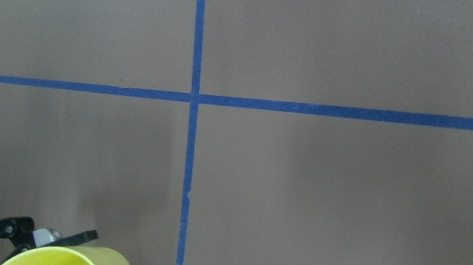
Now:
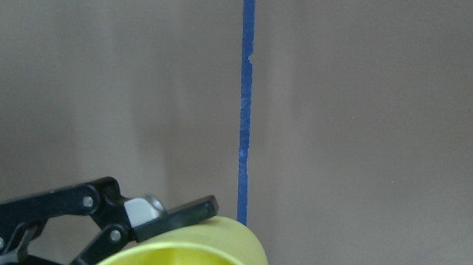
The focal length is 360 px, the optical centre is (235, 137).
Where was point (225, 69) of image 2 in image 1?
[170, 200]
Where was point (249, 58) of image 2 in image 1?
[187, 194]
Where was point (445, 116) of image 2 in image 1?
[317, 254]
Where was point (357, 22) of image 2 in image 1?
[260, 180]
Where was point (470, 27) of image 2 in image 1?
[329, 195]
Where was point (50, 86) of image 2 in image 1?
[34, 193]
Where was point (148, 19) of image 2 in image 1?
[118, 155]
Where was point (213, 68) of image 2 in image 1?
[161, 197]
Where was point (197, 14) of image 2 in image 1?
[153, 157]
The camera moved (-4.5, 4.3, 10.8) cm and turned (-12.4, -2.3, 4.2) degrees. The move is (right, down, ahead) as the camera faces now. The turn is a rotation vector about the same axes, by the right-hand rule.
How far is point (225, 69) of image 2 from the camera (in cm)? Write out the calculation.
Same point in image 1: (170, 200)
Lens distortion: small
With the camera's turn undone = (170, 200) rotated by (12.4, 2.3, -4.2) degrees = (188, 125)
Parallax in y = 125 - 69 = 56 px
Pixels from centre = 125 - 137 = -12 px
Depth = (focal length * move down - pixels from centre * move ahead) / parallax = (360 * 4.3 - (-12) * 10.8) / 56 = (1548 - (-129.6)) / 56 = 1677.6 / 56 = 30.0 cm
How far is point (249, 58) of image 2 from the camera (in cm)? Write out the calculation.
Same point in image 1: (187, 194)
Lens distortion: small
With the camera's turn undone = (187, 194) rotated by (12.4, 2.3, -4.2) degrees = (204, 118)
Parallax in y = 118 - 58 = 60 px
Pixels from centre = 118 - 137 = -19 px
Depth = (focal length * move down - pixels from centre * move ahead) / parallax = (360 * 4.3 - (-19) * 10.8) / 60 = (1548 - (-205.2)) / 60 = 1753.2 / 60 = 29.2 cm
